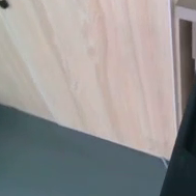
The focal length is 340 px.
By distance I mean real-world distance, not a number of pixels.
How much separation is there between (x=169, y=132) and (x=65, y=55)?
308 mm

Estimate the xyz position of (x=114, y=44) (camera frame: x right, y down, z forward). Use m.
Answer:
(0.033, -0.106, 0.678)

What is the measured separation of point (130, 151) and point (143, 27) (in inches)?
19.51

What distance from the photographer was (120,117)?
88.4cm

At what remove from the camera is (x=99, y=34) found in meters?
0.680

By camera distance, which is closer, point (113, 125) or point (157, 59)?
point (157, 59)

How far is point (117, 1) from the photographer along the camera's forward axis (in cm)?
59.0

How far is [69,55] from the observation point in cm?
77.6

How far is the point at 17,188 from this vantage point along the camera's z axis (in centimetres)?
103.9

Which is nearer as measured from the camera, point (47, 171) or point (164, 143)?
point (164, 143)

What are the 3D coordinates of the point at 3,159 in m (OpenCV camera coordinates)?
(-0.257, 0.172, 1.098)

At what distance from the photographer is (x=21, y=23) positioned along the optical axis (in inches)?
30.19

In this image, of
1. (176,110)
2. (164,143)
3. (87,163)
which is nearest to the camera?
(176,110)

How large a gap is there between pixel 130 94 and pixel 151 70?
0.113 meters

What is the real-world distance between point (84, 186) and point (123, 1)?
582mm

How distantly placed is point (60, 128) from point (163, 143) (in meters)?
0.349

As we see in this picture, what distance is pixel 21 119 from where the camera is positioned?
1.158 meters

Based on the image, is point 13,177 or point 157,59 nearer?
point 157,59

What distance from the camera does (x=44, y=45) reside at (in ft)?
2.586

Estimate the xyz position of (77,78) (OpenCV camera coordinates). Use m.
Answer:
(-0.044, -0.047, 0.835)

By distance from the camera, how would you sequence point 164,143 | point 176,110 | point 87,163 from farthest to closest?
point 87,163
point 164,143
point 176,110

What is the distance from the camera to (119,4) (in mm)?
593

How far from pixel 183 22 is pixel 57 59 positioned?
0.330 metres
